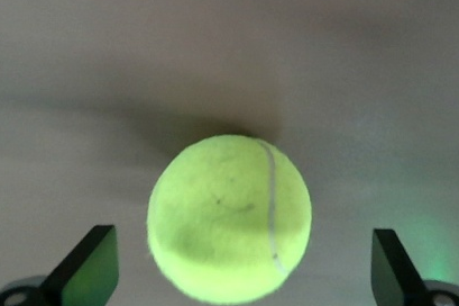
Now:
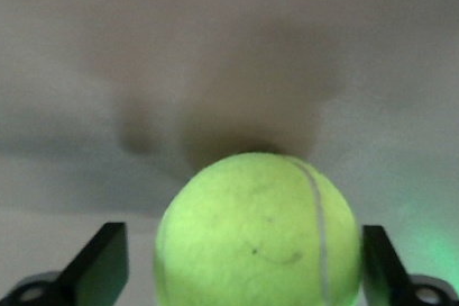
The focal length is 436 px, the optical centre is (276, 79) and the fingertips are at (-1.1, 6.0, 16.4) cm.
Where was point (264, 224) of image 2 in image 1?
[227, 182]
